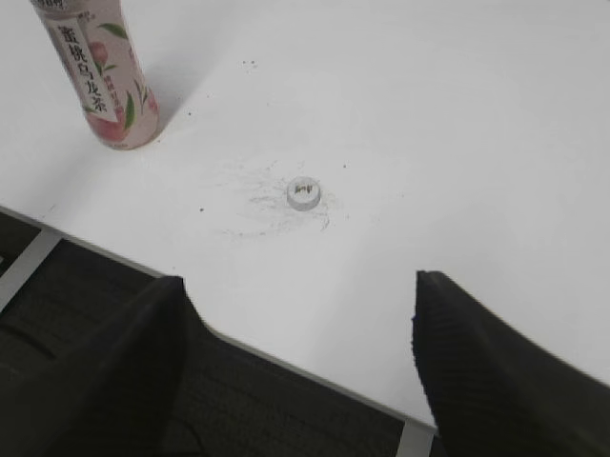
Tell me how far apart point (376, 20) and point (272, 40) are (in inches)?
5.04

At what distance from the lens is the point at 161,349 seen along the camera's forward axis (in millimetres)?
100

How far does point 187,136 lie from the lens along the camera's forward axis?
455mm

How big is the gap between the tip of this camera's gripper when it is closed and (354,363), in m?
0.233

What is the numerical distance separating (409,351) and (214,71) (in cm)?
34.8

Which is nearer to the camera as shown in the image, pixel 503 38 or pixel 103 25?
pixel 103 25

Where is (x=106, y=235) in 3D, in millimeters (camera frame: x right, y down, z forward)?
(-167, 21, 391)

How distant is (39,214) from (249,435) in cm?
87.7

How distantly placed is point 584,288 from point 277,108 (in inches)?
12.50

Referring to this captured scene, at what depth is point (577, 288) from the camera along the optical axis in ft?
1.218

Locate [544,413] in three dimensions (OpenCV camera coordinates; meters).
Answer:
(0.032, 0.027, 0.063)

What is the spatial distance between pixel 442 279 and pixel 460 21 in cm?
53.1

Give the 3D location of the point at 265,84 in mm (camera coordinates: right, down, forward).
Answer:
(-45, -134, 497)

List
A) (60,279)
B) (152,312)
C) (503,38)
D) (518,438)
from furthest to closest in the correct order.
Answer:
1. (60,279)
2. (503,38)
3. (152,312)
4. (518,438)

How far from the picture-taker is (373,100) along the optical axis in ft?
1.596

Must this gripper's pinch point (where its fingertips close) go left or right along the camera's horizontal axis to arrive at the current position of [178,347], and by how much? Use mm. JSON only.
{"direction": "left", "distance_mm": 29}

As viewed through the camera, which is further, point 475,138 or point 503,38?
point 503,38

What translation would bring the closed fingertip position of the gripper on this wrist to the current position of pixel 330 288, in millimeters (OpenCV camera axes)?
(19, 37, 247)

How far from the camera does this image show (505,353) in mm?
81

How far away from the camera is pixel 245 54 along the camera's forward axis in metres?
0.522

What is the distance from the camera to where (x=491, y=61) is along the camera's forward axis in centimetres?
52.2

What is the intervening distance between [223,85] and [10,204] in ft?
0.746

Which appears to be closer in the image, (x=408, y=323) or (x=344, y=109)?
(x=408, y=323)

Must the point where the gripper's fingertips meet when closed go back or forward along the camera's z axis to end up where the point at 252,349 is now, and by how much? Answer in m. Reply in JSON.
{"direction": "forward", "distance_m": 0.225}

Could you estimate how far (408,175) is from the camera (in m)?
0.432

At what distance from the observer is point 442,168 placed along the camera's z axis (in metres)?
0.437

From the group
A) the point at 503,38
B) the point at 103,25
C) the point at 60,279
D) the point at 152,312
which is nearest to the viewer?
the point at 152,312
